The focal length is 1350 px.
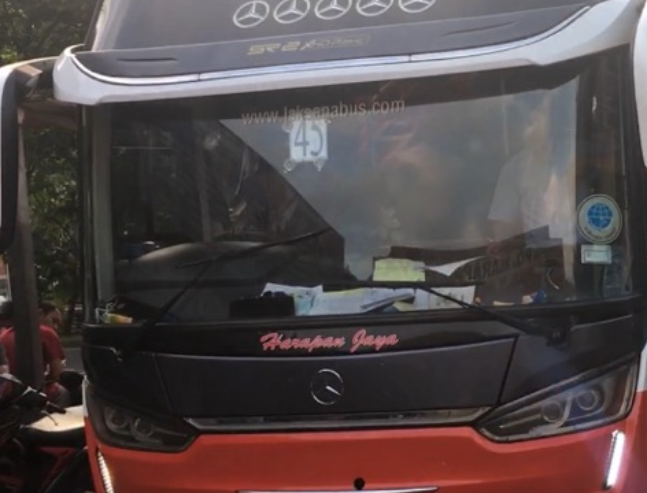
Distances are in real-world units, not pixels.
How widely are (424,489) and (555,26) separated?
191 cm

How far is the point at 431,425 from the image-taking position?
530 centimetres

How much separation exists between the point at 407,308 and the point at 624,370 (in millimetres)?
909

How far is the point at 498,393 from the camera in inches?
206

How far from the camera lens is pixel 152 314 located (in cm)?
566

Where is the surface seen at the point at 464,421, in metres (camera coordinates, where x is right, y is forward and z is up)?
(0.55, 5.27, -0.68)

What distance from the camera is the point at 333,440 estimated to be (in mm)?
5355

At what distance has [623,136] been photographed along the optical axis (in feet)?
18.0

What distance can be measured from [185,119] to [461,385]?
1.65 metres

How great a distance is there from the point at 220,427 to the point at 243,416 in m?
0.11

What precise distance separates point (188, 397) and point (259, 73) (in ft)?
4.50

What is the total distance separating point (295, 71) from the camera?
219 inches

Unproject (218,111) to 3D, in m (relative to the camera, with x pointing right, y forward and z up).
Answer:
(-0.44, 5.73, 0.57)

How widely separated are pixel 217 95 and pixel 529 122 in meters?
1.31

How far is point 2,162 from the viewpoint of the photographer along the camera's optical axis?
566 cm

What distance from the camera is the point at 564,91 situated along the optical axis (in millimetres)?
5435

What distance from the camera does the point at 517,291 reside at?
17.5 feet

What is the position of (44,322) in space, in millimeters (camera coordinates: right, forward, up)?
(-2474, 12086, -674)
